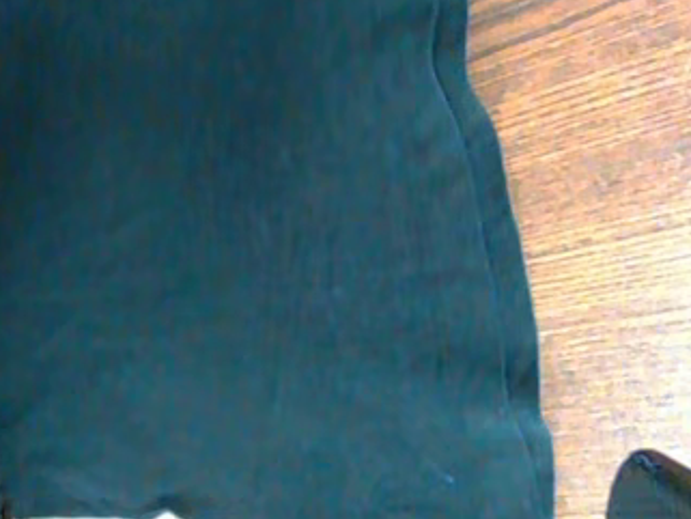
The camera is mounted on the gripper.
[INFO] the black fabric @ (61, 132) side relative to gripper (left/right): left
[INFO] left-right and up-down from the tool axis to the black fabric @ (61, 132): 117 mm left; 24 mm down
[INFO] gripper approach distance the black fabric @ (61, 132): 246 mm
